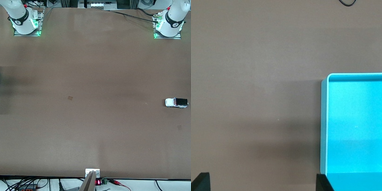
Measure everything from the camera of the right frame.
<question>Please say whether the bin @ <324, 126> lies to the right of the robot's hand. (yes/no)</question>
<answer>Yes.</answer>
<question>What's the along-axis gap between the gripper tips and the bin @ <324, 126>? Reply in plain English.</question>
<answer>Along where the gripper points, the separation between its tips and the bin @ <324, 126> is 33.8 cm.</answer>
